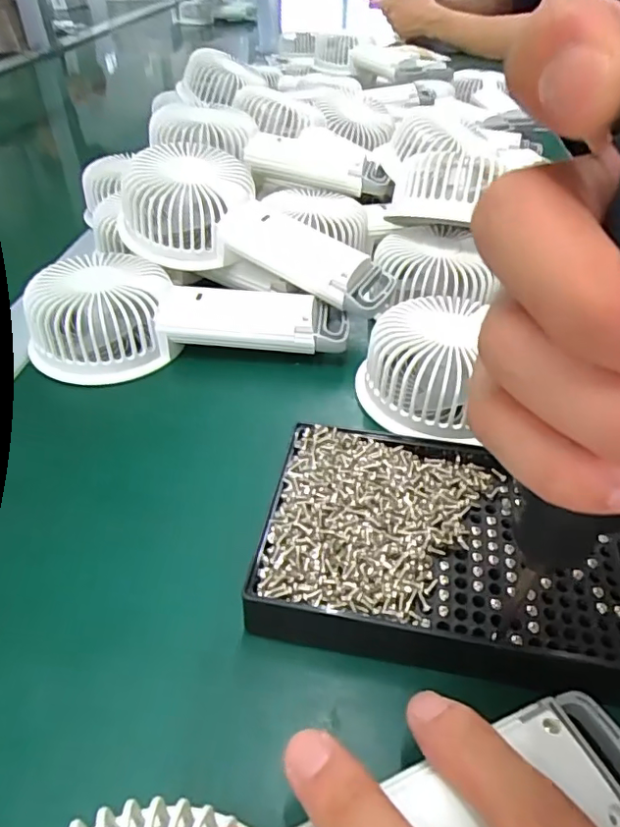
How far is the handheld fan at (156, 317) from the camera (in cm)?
32.0
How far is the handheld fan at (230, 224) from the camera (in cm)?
33.8
